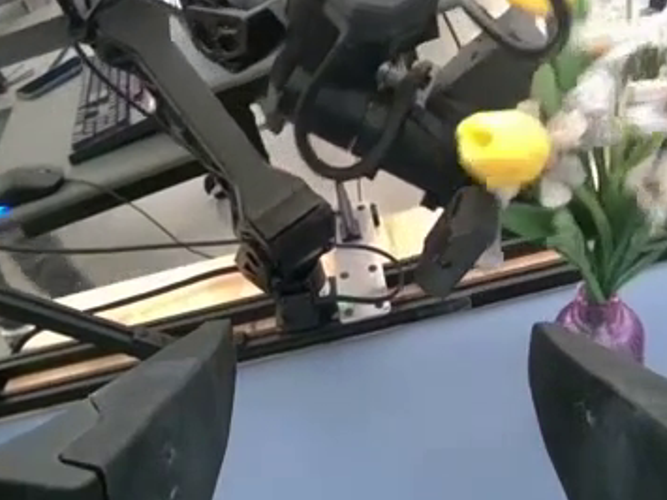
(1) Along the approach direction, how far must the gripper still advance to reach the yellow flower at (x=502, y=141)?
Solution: Approximately 6.7 in.
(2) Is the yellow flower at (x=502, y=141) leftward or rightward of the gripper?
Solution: Right, that's it.
